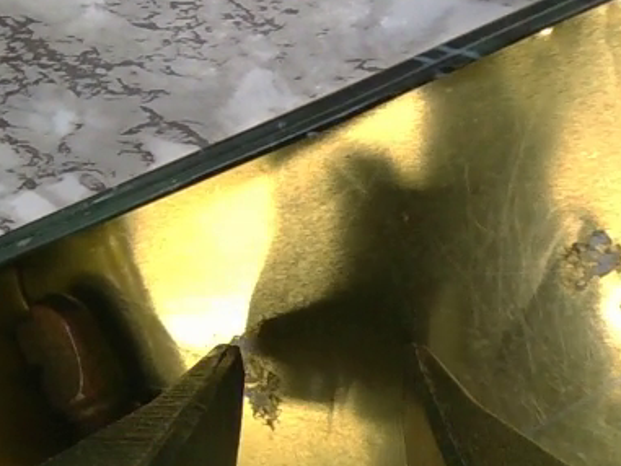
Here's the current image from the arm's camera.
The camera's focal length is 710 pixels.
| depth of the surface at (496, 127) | 0.14 m. |
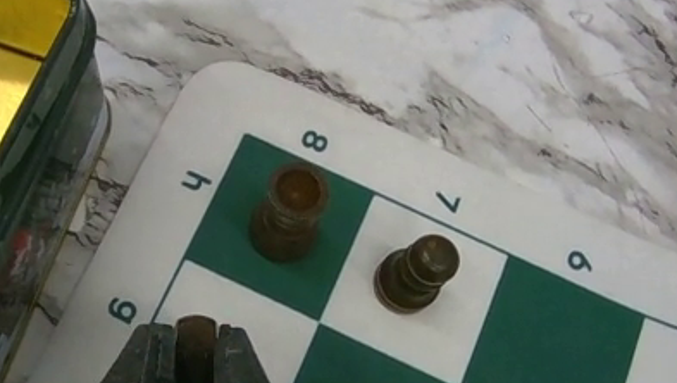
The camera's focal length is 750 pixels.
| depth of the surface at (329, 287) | 0.19 m. |
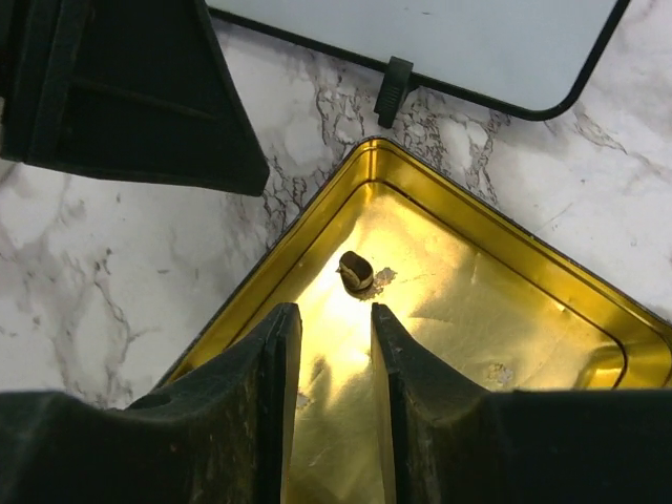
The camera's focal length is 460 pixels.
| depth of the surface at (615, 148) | 0.26 m. |
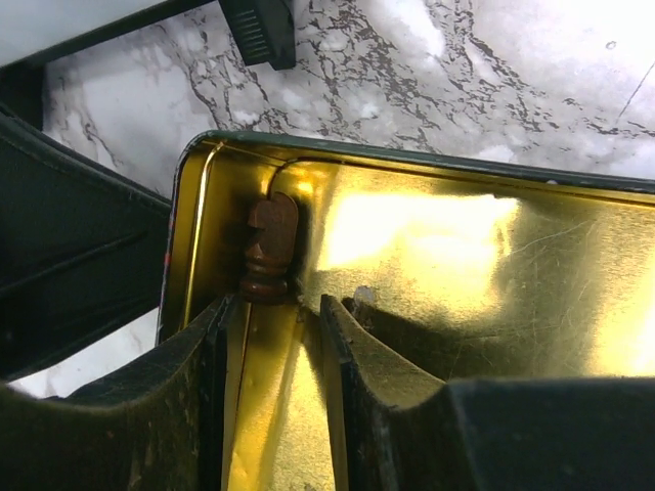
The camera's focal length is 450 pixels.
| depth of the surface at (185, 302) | 0.13 m. |
